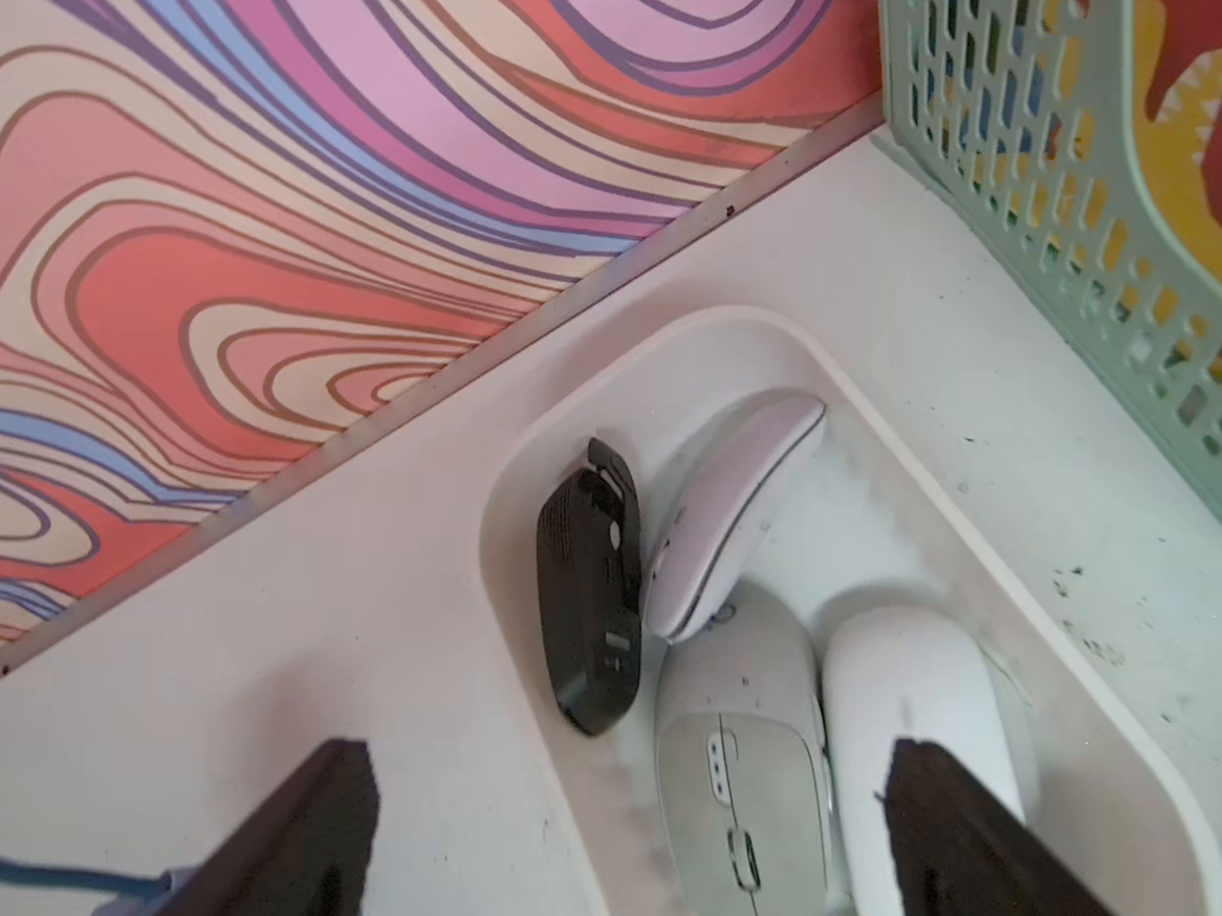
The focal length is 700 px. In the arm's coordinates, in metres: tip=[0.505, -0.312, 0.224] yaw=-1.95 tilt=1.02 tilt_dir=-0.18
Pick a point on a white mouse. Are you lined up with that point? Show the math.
White mouse: pixel (743, 777)
Spot straight below the gripper: (783, 805)
Gap right in the image ≈ -0.012 m
Gap up in the image ≈ 0.009 m
Image right, in the arm's axes = (cos(yaw), sin(yaw)) = (cos(-1.95), sin(-1.95)) = (-0.370, -0.929)
Image up, in the arm's axes = (-sin(yaw), cos(yaw)) = (0.929, -0.370)
Move = gap right × image right + gap up × image up = -0.012 × (-0.370, -0.929) + 0.009 × (0.929, -0.370) = (0.013, 0.008) m
Target = tip + move = (0.505, -0.312) + (0.013, 0.008) = (0.518, -0.304) m
Length of the move = √(0.013² + 0.008²) = 0.015 m
Lined up (within 0.02 m)? 0.015 < 0.02, so yes
